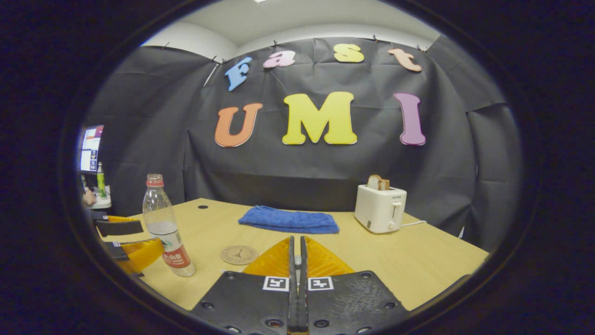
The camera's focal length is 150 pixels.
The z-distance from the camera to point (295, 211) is 682 mm.
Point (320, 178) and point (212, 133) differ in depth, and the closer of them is point (320, 178).
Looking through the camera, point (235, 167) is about 722 mm away.
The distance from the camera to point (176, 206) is 557 mm.
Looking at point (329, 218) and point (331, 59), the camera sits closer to point (329, 218).
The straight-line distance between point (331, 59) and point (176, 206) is 1304 mm.
